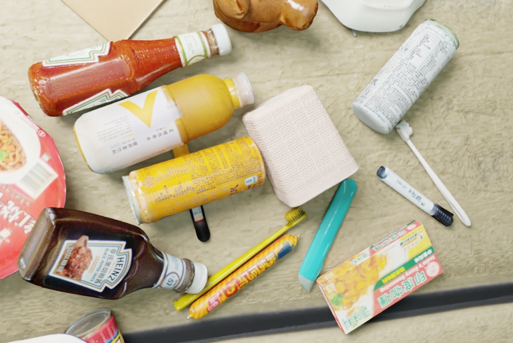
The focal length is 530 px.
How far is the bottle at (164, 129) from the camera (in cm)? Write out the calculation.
Opposite edges: (79, 149), (251, 85)
Actual size: about 19.8 cm
Apparent size = sqrt((251 - 79)^2 + (149 - 85)^2) = 184 px
Depth = focal length * actual size / apparent size = 530 * 19.8 / 184 = 57.0 cm
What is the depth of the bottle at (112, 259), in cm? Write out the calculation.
Opposite edges: (24, 243), (207, 280)
Actual size: about 19.6 cm
Apparent size = sqrt((207 - 24)^2 + (280 - 243)^2) = 187 px
Depth = focal length * actual size / apparent size = 530 * 19.6 / 187 = 55.6 cm
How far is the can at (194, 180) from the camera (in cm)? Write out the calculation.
Opposite edges: (128, 202), (262, 157)
Actual size: about 15.4 cm
Apparent size = sqrt((262 - 128)^2 + (202 - 157)^2) = 141 px
Depth = focal length * actual size / apparent size = 530 * 15.4 / 141 = 57.9 cm
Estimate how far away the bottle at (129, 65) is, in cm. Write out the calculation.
Opposite edges: (32, 92), (229, 37)
Actual size: about 21.8 cm
Apparent size = sqrt((229 - 32)^2 + (92 - 37)^2) = 205 px
Depth = focal length * actual size / apparent size = 530 * 21.8 / 205 = 56.4 cm
